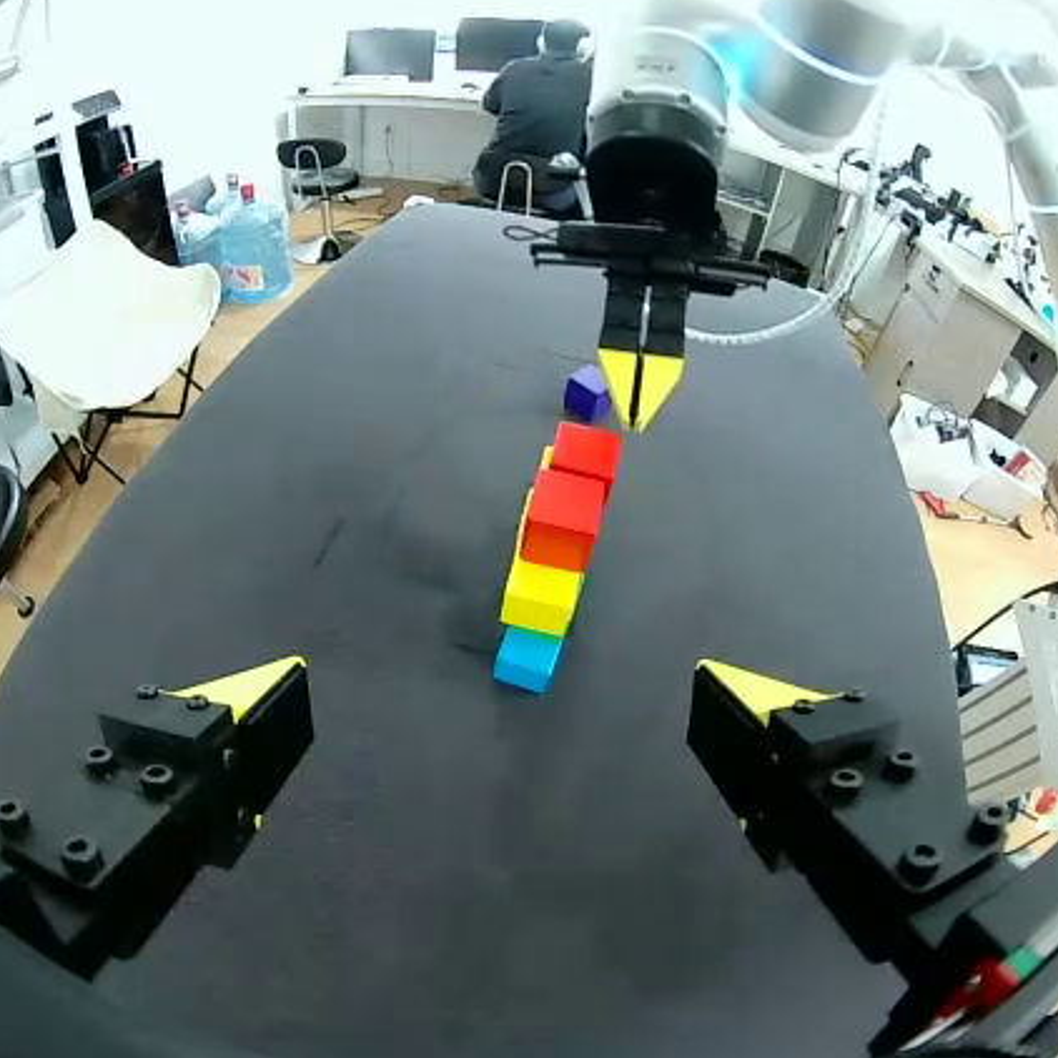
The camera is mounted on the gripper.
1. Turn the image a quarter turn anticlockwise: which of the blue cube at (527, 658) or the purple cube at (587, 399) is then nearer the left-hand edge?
the purple cube
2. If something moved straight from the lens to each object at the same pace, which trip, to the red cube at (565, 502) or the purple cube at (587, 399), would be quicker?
the red cube
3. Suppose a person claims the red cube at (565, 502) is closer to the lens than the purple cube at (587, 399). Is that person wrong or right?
right
